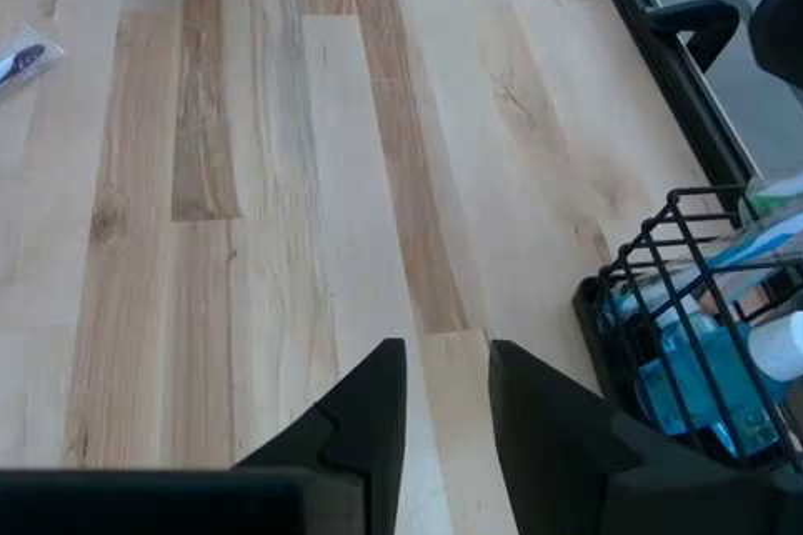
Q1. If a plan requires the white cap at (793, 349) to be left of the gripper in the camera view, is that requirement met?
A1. No

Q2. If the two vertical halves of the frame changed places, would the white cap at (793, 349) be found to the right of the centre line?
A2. No

